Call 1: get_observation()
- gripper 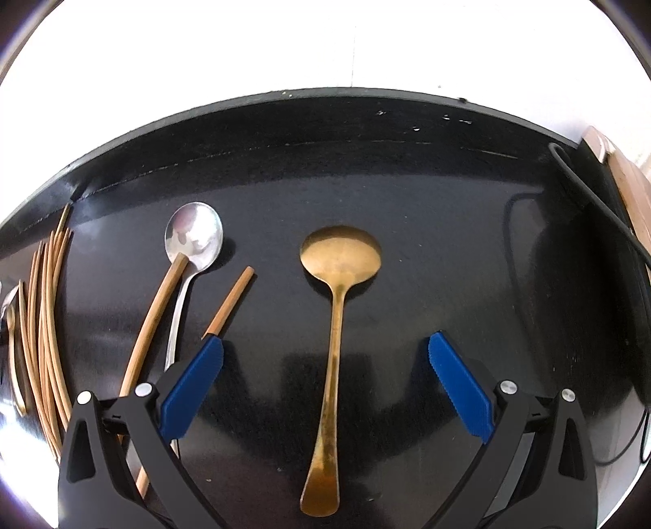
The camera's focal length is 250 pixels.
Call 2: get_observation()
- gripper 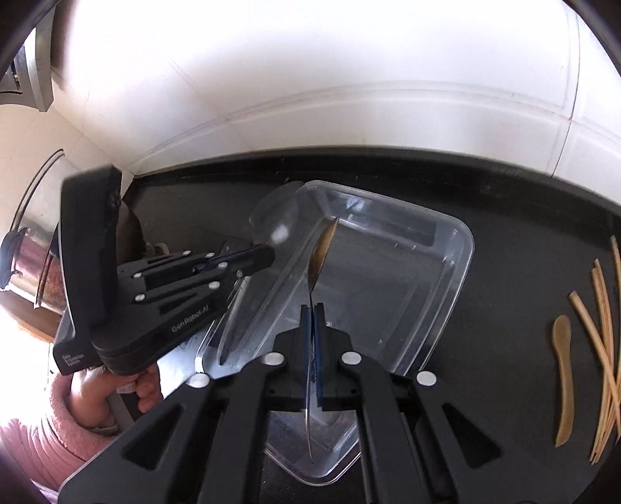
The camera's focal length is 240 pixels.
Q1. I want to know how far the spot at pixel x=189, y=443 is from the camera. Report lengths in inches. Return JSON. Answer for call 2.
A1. {"value_in": 1.7}

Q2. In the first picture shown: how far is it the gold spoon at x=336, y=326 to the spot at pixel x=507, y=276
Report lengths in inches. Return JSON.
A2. {"value_in": 4.7}

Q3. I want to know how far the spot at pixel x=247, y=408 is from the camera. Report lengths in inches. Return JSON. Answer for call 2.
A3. {"value_in": 2.2}

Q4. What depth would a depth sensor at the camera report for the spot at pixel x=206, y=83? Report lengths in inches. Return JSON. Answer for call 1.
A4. {"value_in": 5.0}

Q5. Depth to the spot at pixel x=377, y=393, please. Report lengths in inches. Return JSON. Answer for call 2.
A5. {"value_in": 2.5}

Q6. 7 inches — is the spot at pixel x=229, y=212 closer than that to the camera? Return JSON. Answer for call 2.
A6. {"value": false}

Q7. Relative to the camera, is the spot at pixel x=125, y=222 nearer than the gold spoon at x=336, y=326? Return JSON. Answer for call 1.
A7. {"value": false}

